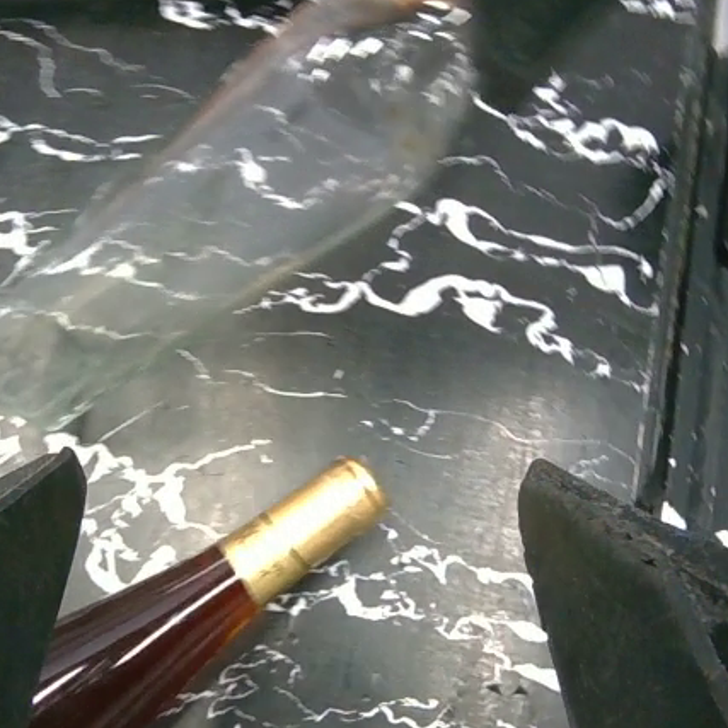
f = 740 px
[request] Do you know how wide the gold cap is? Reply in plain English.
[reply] It's about 1.1 inches across.
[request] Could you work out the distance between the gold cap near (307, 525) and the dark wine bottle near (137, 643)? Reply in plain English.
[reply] I get 2.8 inches.
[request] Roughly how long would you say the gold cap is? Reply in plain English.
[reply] I make the gold cap about 2.4 inches.
